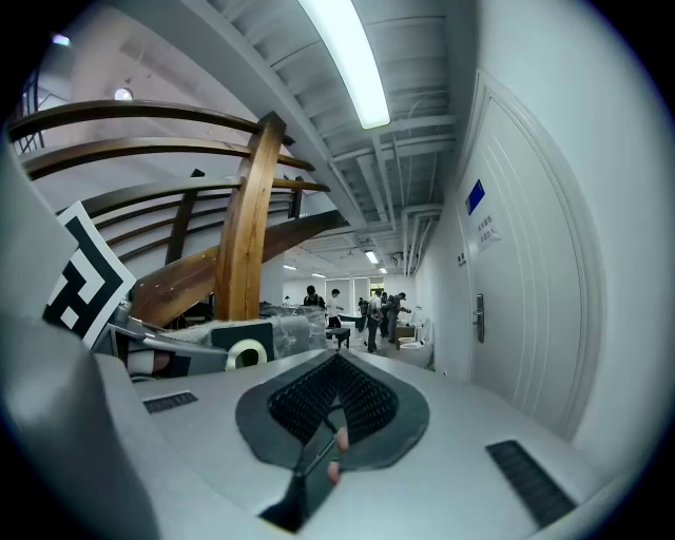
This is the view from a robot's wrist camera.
depth reading for the spot at pixel [280, 211] (centimetres): 284.4
depth reading for the spot at pixel [302, 168] (centimetres): 120.8
depth reading for the spot at pixel [264, 357] (centimetres): 19.0
depth reading for the spot at pixel [470, 330] (centimetres): 104.9
depth reading for the spot at pixel [291, 151] (centimetres): 111.6
depth reading for the spot at pixel [372, 153] (centimetres): 115.1
